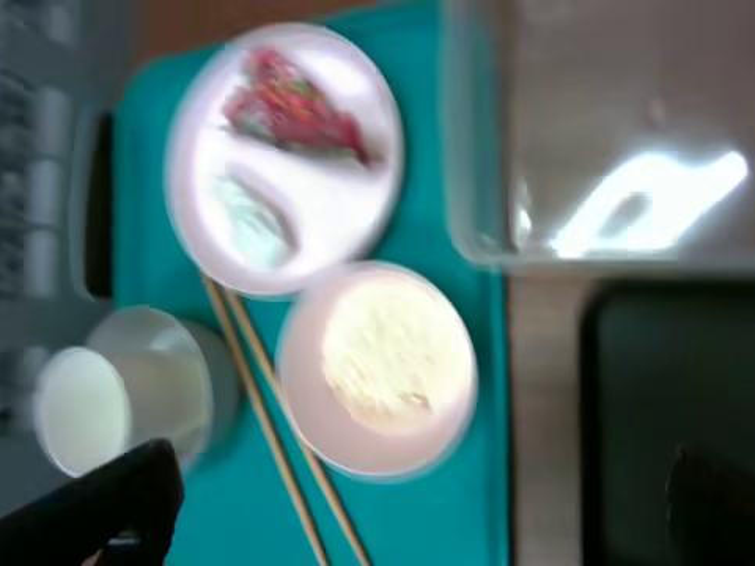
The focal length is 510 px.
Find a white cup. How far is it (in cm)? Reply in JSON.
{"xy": [117, 400], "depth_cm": 29.6}
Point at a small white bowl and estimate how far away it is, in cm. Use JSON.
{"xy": [371, 455], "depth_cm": 30.3}
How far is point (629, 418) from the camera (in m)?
0.283
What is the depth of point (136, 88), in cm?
40.3
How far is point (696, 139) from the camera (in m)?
0.279
